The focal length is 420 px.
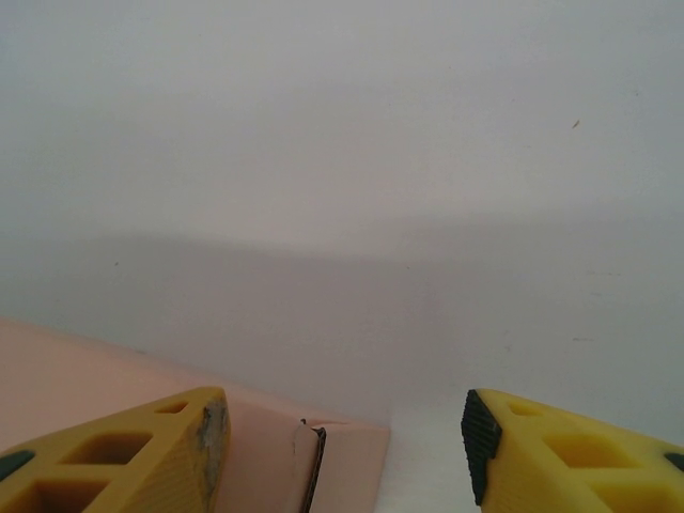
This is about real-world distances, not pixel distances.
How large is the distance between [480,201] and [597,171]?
61 mm

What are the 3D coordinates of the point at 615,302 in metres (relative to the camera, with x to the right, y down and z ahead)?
(0.123, 0.021, 0.187)

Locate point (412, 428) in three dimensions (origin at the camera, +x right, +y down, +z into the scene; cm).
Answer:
(3.0, 7.7, 18.7)

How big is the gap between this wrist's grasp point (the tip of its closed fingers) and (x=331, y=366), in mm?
115

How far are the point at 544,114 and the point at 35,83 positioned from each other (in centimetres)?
42.3

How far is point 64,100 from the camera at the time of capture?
0.352 metres

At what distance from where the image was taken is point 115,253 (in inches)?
10.62

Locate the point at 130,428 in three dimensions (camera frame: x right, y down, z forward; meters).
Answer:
(-0.038, 0.031, 0.073)

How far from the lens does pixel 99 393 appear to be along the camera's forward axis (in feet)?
0.384

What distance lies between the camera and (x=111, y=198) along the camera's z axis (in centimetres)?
29.1

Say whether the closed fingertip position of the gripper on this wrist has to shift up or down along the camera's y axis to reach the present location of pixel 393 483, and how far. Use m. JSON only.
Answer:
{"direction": "down", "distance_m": 0.063}

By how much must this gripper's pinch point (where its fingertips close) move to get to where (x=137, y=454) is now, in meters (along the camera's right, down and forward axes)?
(-0.034, -0.004, -0.028)

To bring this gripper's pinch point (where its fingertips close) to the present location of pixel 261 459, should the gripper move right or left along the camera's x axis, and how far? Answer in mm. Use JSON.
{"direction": "left", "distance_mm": 20}

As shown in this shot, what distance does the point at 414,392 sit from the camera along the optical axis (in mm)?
193

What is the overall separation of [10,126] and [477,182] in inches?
15.32

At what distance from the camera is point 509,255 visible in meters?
0.208

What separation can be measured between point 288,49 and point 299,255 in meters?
0.170

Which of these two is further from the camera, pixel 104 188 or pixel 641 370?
pixel 104 188

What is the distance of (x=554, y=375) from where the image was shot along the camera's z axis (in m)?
0.182

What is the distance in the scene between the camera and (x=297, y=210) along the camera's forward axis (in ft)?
0.817

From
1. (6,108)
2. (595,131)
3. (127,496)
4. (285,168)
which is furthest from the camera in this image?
(6,108)

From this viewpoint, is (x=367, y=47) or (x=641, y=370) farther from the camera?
(x=367, y=47)

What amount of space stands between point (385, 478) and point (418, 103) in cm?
21.0

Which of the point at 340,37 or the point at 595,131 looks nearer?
the point at 595,131

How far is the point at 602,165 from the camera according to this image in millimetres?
215

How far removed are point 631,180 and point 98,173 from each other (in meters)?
0.340

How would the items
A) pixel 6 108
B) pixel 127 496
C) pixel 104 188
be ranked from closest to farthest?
pixel 127 496
pixel 104 188
pixel 6 108
